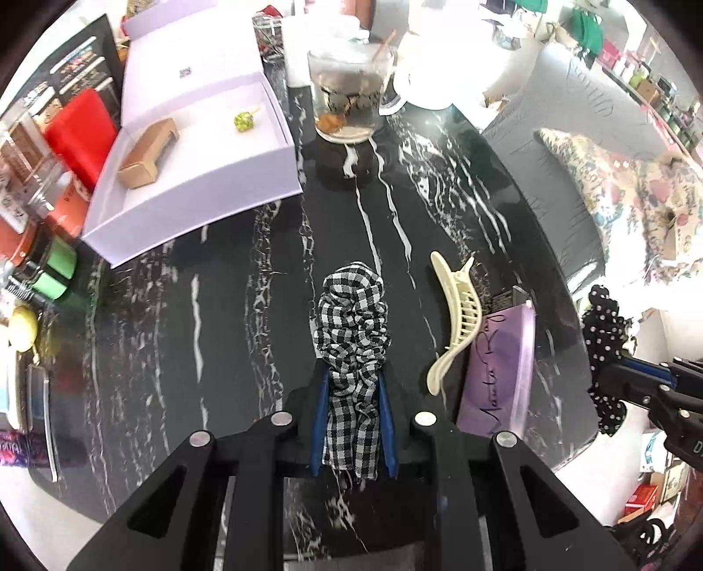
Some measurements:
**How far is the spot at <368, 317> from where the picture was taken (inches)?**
~4.4 inches.

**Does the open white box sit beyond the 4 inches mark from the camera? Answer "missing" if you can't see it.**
Yes.

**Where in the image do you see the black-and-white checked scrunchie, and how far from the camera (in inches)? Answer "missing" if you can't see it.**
<351, 316>, 4.4 inches

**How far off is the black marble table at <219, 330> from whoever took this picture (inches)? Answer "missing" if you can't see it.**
~7.5 inches.

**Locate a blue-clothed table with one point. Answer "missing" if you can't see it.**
missing

